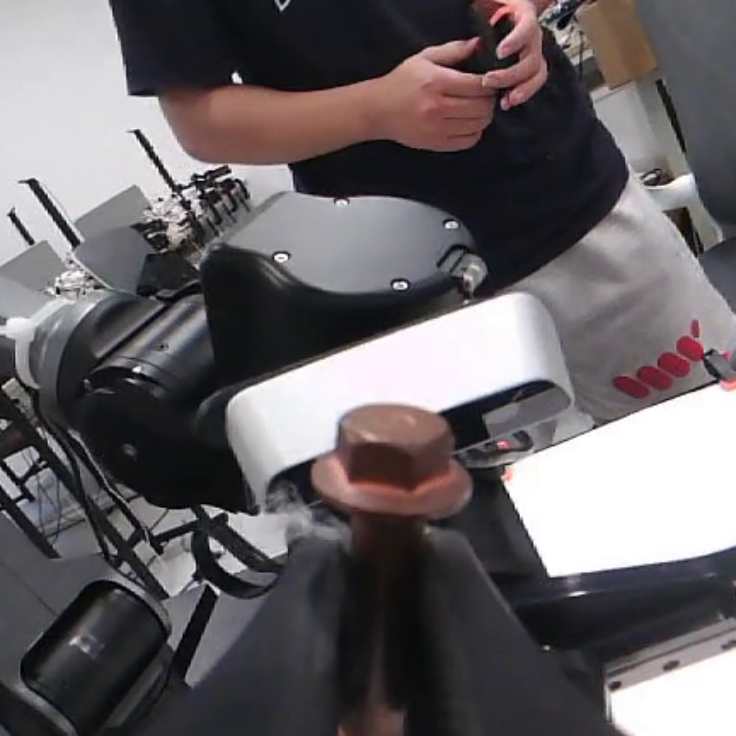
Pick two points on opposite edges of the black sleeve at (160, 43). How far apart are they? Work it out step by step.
Physical size ≈ 10.3 cm
Opposite edges: (123, 49), (225, 35)
Apparent size = √((225 - 123)² + (49 - 35)²) = 103 px
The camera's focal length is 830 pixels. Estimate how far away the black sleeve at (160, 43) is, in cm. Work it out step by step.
Depth = focal length · physical size / apparent size = 830 · 10.3 / 103 = 83.0 cm
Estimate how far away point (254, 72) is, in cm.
87.8
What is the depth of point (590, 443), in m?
0.672
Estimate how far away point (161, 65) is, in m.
0.842
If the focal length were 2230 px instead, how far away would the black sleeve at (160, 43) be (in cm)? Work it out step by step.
Depth = focal length · physical size / apparent size = 2230 · 10.3 / 103 = 223.0 cm
